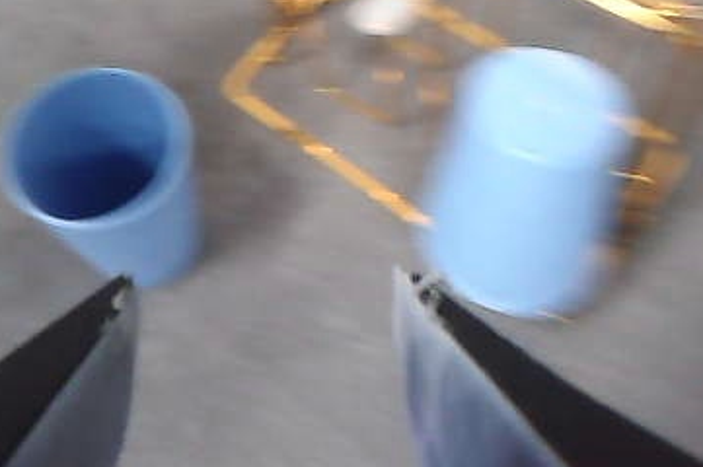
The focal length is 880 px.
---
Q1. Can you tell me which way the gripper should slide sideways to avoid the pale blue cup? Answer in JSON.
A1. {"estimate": "left"}

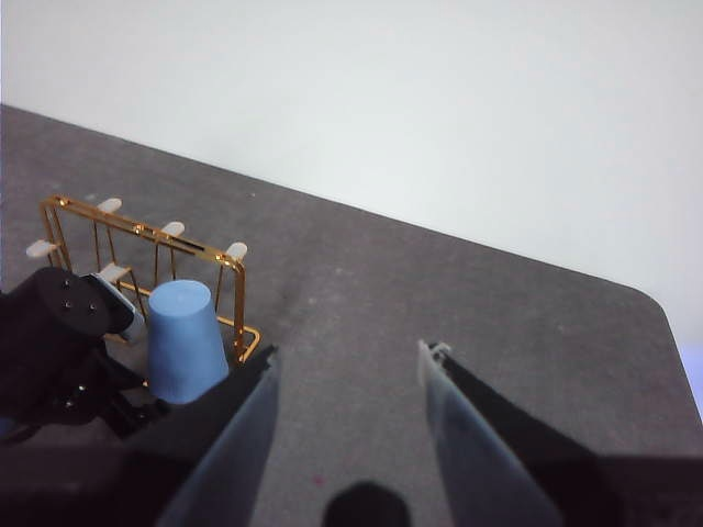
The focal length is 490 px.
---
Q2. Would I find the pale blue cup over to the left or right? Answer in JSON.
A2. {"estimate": "left"}

